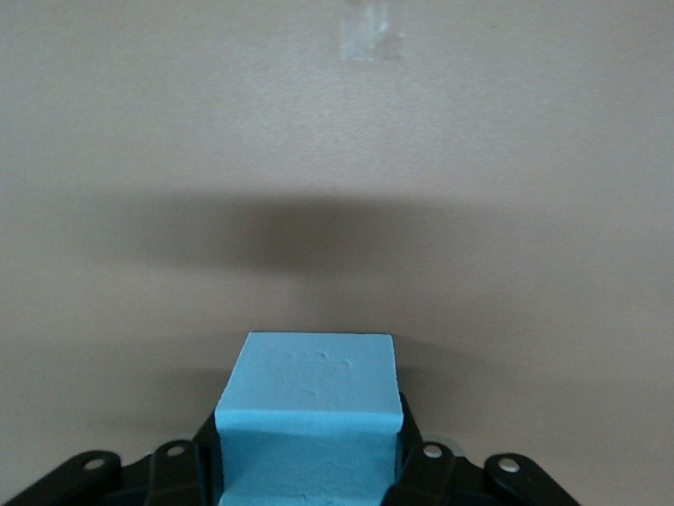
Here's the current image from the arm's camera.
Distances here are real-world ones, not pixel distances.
Operator: Tell me how far it is between pixel [163, 471] and pixel [614, 302].
Robot: The 3D distance between pixel [163, 471] and pixel [614, 302] comes to 0.175 meters.
Operator: i need the depth for pixel [444, 366]
Robot: Relative to the camera, pixel [444, 366] sits at a depth of 0.173 meters.
Operator: Depth to pixel [476, 151], please.
Robot: The range from the camera to pixel [476, 151] is 0.153 meters.
Operator: Camera distance of pixel [556, 348]?
Robot: The z-distance from the camera to pixel [556, 348] is 0.172 meters.
Operator: does pixel [614, 302] sit further than 0.09 meters away from the lens
(yes/no)
Robot: yes
Operator: what is distance of pixel [163, 471] to the camera
Robot: From the lens, pixel [163, 471] is about 0.103 meters away.
Operator: Depth check: which is nearer the camera, pixel [122, 159] or pixel [216, 478]?
Robot: Of pixel [122, 159] and pixel [216, 478], the camera is closer to pixel [216, 478].
